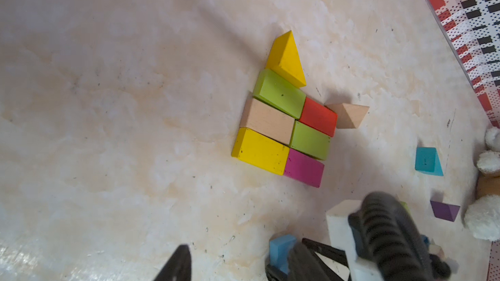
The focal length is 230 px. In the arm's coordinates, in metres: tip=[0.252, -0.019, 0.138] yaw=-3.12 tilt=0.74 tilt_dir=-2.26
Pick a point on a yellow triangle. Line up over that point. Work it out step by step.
Yellow triangle: at (286, 61)
Spot straight below the gripper: (164, 198)
Gap right in the picture ≈ 0.112 m
Gap up in the picture ≈ 0.123 m
Picture right, in the arm's axes = (cos(yaw), sin(yaw)) = (cos(-3.12), sin(-3.12)) = (-1.000, -0.022)
Picture up, in the arm's axes = (-sin(yaw), cos(yaw)) = (0.022, -1.000)
Move = gap right × picture right + gap up × picture up = 0.112 × (-1.000, -0.022) + 0.123 × (0.022, -1.000) = (-0.109, -0.125) m
Target = tip + move = (0.252, -0.019) + (-0.109, -0.125) = (0.143, -0.144) m
Distance to move = √((-0.109)² + (-0.125)²) = 0.166 m
Lined up before moving (within 0.02 m)? 0.166 ≥ 0.02, so no
